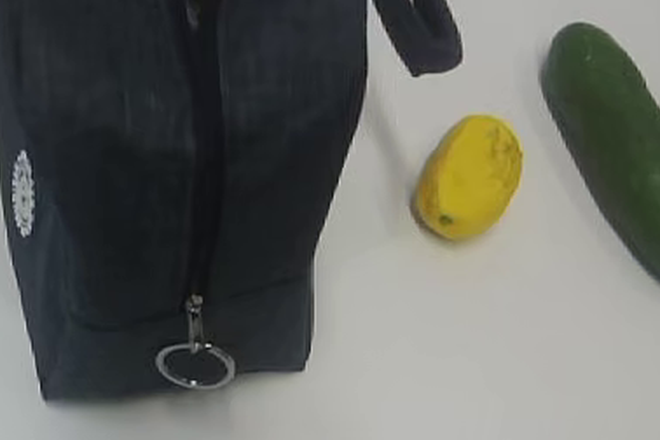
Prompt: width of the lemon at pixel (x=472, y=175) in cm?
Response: Best guess: 5 cm.

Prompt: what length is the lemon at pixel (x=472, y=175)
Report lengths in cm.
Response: It comes to about 7 cm.

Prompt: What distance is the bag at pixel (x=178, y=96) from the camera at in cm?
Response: 27 cm from the camera.

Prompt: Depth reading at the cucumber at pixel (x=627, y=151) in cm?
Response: The camera is 49 cm from the cucumber at pixel (x=627, y=151).

